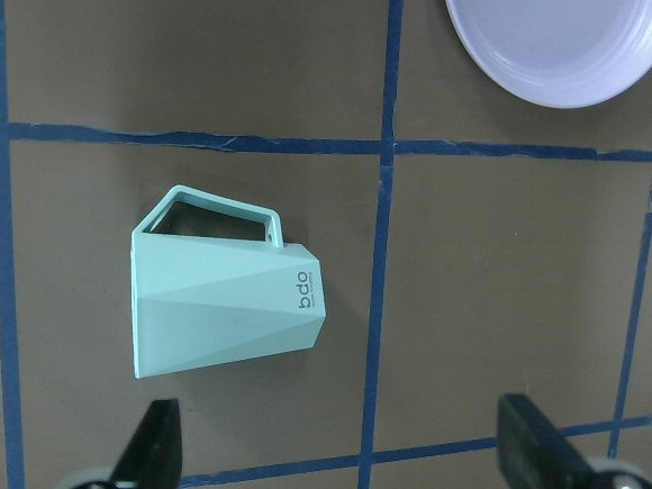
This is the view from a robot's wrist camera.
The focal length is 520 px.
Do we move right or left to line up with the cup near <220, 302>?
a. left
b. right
a
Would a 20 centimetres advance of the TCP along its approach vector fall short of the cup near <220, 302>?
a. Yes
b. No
b
